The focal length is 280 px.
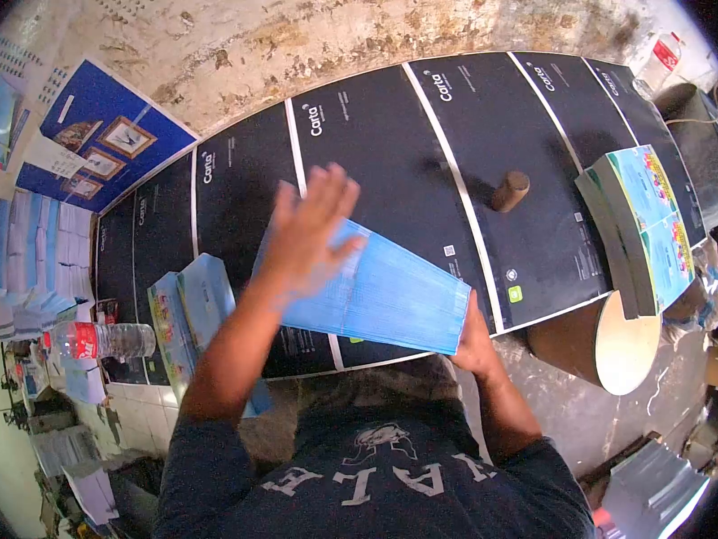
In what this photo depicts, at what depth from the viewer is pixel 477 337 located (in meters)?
0.350

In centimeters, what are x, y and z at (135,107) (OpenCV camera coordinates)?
(-50.4, -37.5, 39.1)

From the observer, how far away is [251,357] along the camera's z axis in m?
0.305

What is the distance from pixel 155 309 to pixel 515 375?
138.8cm

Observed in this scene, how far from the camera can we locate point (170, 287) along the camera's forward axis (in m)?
0.481

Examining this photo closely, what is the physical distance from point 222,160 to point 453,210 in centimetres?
52.2

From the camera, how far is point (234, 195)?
544 millimetres

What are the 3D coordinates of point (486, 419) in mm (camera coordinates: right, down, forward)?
(201, 232, 352)

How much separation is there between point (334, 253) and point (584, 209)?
48.5 centimetres

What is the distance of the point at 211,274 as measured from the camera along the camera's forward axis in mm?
455

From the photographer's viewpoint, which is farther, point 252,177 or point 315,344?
point 252,177

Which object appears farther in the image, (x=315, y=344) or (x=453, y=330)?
(x=315, y=344)

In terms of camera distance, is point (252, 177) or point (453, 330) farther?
point (252, 177)

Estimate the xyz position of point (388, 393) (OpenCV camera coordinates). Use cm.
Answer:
(5.4, 22.3, 46.3)

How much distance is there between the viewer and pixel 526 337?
1074 millimetres

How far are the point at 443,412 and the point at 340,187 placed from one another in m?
0.405

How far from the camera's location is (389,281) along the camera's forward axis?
1.161ft

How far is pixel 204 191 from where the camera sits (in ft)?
1.849

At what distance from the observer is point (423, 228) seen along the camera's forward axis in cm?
46.4

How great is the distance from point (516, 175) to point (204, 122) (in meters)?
0.695

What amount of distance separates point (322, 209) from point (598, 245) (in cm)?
51.6
